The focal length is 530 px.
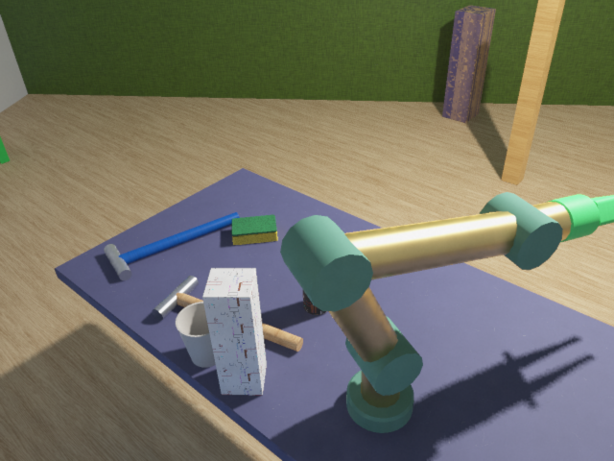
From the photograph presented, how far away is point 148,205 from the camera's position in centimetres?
264.6

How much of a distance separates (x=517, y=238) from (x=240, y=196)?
810mm

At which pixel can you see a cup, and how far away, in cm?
(196, 326), 94.2 cm

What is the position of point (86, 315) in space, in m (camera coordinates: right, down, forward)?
(-0.835, 0.322, 2.019)

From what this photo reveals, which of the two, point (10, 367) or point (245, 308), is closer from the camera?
point (245, 308)

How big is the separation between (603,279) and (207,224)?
165.1 cm

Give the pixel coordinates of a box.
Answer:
(236, 330)

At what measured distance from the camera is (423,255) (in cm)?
65.7

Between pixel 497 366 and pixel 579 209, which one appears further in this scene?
pixel 497 366

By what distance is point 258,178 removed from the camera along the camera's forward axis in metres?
1.46

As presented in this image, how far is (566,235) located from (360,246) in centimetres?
34.8

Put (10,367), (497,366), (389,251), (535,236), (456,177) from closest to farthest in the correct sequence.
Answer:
(389,251)
(535,236)
(497,366)
(10,367)
(456,177)

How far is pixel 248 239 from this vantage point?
120.2 centimetres

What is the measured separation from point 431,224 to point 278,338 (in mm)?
391

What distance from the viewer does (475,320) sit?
995 millimetres

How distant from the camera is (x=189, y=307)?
0.92 meters

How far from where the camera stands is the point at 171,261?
1167 mm

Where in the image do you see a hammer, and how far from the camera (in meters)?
[161, 245], 1.183 meters

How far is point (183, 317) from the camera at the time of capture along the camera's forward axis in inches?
36.02

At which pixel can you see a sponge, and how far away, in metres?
(254, 230), 1.201 metres

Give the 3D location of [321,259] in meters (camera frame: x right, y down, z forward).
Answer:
(0.016, 0.032, 0.581)
